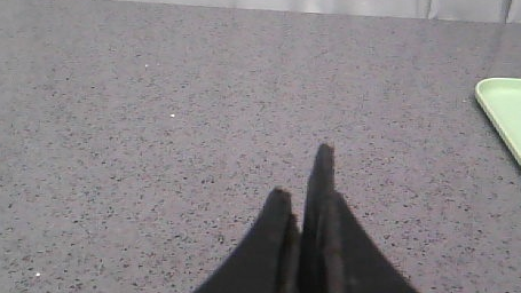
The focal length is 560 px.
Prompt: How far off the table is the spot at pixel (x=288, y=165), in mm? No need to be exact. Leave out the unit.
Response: 0

